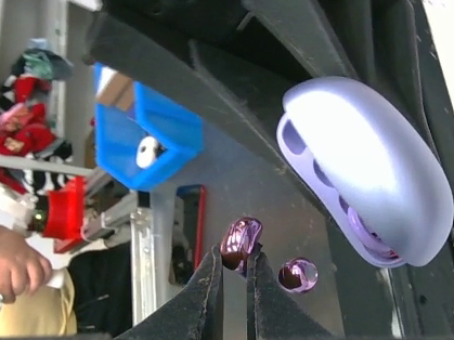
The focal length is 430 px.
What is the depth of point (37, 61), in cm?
196.4
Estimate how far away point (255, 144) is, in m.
0.16
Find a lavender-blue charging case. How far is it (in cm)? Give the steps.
Position in the image: (346, 140)
Opposite edges: (303, 83), (435, 255)
Apparent size = √((435 − 303)² + (255 − 83)²) = 217 px
True size ≈ 5.8 cm
Depth = focal length × true size ÷ apparent size = 430 × 5.8 ÷ 217 = 11.5 cm
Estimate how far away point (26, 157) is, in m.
1.80
